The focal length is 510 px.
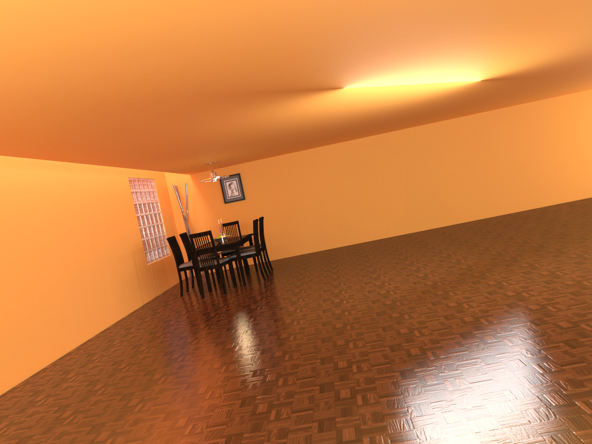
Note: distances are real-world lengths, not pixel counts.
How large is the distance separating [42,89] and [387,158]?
6739 mm

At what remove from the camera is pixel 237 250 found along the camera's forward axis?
21.4 feet

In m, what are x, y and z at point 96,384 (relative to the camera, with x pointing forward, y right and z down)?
(3.57, -1.39, 1.13)

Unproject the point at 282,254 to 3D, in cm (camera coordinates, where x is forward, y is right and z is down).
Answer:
(872, -22, 56)

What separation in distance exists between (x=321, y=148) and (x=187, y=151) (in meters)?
3.40

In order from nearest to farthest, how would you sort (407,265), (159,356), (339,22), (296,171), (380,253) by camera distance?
(339,22), (159,356), (407,265), (380,253), (296,171)

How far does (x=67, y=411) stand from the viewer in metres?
3.12

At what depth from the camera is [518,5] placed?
101 inches

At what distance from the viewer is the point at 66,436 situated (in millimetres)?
2721

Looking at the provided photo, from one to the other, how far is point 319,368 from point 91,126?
6.91 feet

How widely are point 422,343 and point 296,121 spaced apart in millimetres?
2732

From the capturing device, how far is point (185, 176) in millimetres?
8735

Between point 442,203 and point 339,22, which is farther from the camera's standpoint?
point 442,203

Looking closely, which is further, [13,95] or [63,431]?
[63,431]

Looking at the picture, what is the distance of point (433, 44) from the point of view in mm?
3014

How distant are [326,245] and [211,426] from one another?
630cm

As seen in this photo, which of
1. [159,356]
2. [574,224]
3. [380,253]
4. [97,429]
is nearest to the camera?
[97,429]

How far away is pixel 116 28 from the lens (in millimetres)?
1811

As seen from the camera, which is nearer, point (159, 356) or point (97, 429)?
point (97, 429)

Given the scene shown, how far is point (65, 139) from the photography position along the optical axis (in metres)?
3.59

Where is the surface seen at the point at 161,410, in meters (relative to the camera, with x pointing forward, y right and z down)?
(2.82, -0.74, 1.04)

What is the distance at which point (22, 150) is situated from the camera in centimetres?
364

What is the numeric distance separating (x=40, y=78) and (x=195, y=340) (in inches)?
103
